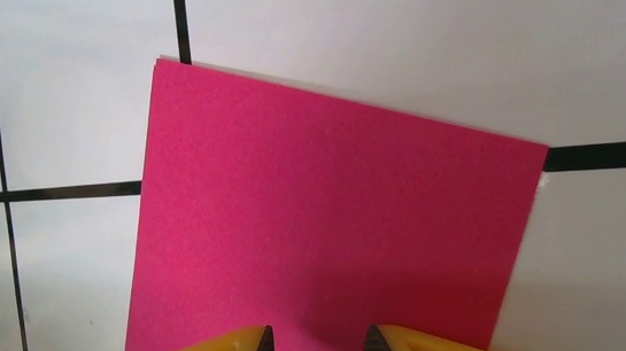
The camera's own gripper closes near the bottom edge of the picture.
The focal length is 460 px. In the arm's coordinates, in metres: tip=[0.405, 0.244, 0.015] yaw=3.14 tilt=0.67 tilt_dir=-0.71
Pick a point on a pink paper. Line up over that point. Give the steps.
Pink paper: at (316, 216)
Where the gripper would land: (336, 339)
Error right in the image ≈ -0.004 m
Error up in the image ≈ 0.027 m
Image right, in the arm's axes = (cos(yaw), sin(yaw)) = (cos(3.14), sin(3.14)) = (-1.000, 0.002)
Image up, in the arm's axes = (-sin(yaw), cos(yaw)) = (-0.002, -1.000)
Move = error right × image right + error up × image up = -0.004 × (-1.000, 0.002) + 0.027 × (-0.002, -1.000) = (0.004, -0.027) m
Goal = tip + move = (0.405, 0.244) + (0.004, -0.027) = (0.409, 0.217) m
Distance to move = √(0.004² + (-0.027)²) = 0.027 m
Lined up before moving (within 0.02 m)? 0.027 ≥ 0.02, so no
